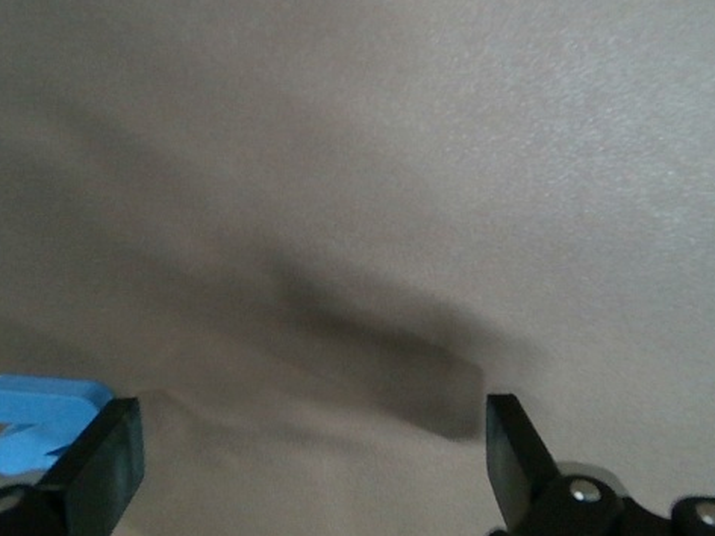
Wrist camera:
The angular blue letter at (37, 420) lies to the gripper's left.
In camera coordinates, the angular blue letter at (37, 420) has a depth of 5.7 inches.
